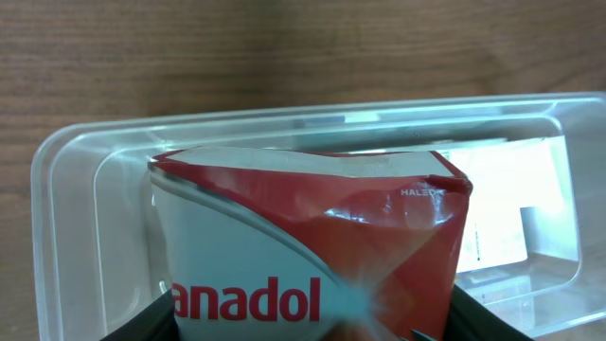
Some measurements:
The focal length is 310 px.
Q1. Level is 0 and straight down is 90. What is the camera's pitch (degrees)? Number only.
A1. 78

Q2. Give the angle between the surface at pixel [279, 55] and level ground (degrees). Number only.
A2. 0

